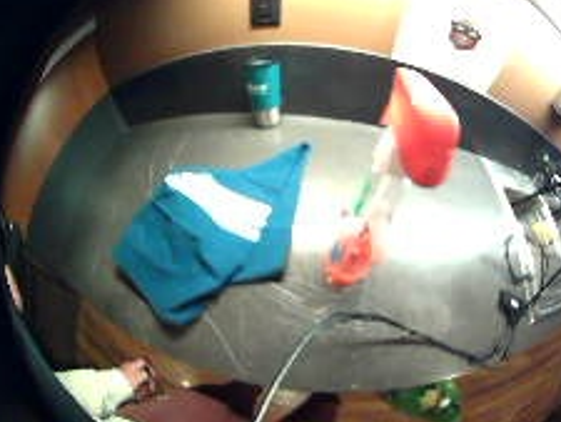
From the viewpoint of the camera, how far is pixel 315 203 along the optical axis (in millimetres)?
399

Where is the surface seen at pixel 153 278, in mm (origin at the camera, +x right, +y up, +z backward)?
(-255, -129, -344)

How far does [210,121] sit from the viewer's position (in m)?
0.595

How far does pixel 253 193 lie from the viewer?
412 millimetres

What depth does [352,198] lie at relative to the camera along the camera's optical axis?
393mm

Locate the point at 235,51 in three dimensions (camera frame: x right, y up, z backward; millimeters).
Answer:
(-143, 422, -437)

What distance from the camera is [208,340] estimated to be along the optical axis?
0.974ft

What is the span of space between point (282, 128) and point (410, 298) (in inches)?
19.62

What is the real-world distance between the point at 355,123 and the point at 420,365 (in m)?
0.596

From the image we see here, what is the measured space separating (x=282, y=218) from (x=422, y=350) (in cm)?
35.1

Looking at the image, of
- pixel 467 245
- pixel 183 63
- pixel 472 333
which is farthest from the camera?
pixel 183 63

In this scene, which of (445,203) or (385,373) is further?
(445,203)

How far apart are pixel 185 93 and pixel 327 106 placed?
46.6 cm

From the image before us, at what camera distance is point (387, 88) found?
0.412 meters

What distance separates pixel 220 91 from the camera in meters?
0.546

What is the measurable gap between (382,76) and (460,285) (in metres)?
0.516

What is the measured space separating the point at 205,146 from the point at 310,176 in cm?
30.5

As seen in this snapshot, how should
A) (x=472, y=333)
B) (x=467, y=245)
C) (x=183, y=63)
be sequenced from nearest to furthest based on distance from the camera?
(x=472, y=333), (x=467, y=245), (x=183, y=63)

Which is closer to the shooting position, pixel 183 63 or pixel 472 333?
pixel 472 333

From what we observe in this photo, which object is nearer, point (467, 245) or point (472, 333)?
point (472, 333)

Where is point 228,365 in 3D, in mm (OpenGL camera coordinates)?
(-100, -253, -273)

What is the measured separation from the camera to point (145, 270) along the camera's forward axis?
35.1 centimetres

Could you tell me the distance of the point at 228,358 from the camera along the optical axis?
0.280m
